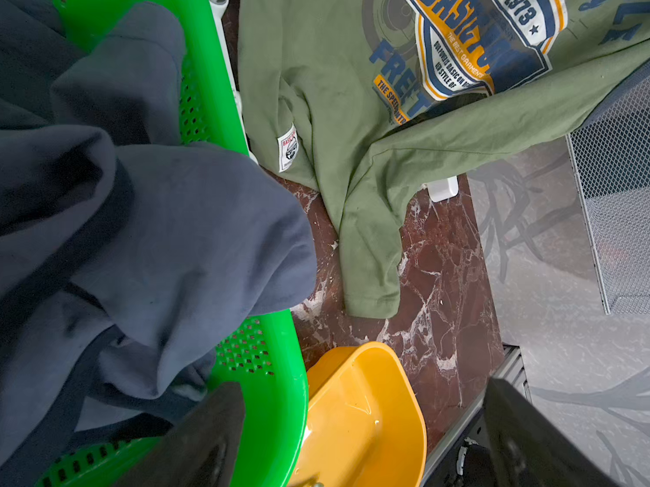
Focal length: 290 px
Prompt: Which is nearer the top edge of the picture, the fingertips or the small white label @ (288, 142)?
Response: the small white label @ (288, 142)

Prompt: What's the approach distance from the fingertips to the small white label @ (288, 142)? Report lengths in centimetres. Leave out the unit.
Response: 24.0

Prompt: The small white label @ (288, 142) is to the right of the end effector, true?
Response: no

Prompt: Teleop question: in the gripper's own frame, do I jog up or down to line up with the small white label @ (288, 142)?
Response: up

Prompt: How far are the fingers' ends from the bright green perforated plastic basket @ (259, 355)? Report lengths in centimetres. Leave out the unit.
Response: 14.1

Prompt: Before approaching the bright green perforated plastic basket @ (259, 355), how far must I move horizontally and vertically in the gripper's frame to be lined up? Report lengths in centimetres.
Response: 7.5 to the left / 8.2 down

